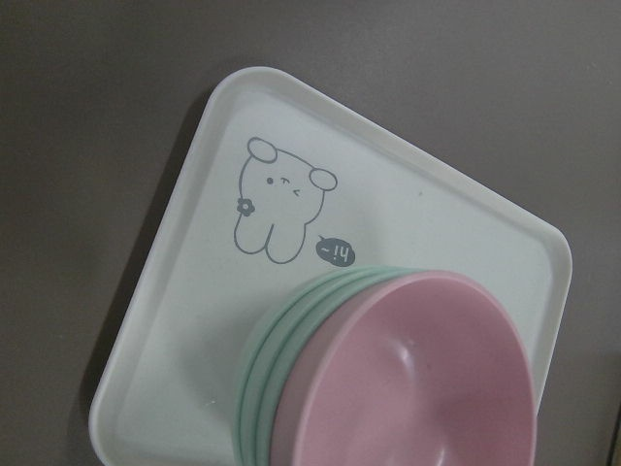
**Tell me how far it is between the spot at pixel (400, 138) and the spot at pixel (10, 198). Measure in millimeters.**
About 213 millimeters apart.

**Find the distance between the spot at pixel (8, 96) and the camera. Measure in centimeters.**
Roughly 20.0 centimeters from the viewpoint.

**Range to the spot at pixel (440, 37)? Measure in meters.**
The depth is 0.309 meters.

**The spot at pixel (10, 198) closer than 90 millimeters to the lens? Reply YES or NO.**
NO

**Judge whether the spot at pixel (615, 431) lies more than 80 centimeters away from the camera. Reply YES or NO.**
NO

